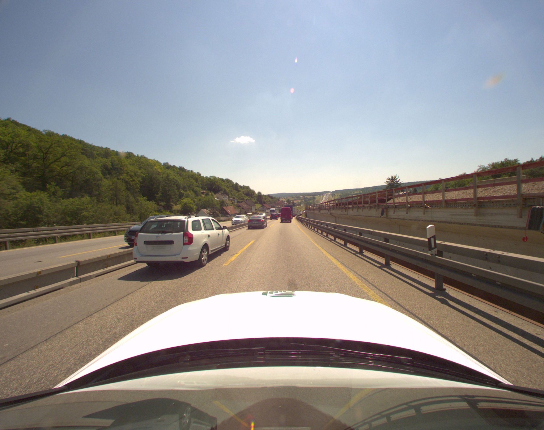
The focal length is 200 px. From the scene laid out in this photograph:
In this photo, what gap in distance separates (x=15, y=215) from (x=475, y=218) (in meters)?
62.8

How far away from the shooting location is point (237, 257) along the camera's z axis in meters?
7.22

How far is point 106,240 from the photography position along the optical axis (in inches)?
484

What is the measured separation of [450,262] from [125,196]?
76.2 metres

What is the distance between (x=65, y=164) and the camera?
5469cm

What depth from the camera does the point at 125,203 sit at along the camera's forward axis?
61.3m

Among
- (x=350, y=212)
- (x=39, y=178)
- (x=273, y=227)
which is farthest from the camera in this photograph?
(x=39, y=178)

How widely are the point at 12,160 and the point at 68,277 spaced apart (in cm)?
7225

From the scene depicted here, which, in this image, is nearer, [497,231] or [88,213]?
[497,231]

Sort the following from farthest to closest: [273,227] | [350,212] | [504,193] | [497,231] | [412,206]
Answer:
[350,212], [273,227], [412,206], [504,193], [497,231]

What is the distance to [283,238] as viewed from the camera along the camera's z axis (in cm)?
1301

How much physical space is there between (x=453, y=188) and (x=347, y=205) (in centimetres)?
1657

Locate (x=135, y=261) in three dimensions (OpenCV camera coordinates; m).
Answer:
(-3.29, 1.09, 4.77)

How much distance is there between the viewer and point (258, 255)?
764 centimetres

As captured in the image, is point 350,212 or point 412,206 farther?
point 350,212

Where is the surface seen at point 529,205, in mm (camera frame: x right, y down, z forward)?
(9315, -301, 7484)

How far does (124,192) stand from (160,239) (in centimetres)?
8161

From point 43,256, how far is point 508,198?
721 inches

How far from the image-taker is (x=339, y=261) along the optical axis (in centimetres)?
637

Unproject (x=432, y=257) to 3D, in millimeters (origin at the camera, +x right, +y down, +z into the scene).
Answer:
(2933, 803, 3808)

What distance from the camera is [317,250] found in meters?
8.60

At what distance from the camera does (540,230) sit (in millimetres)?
7204
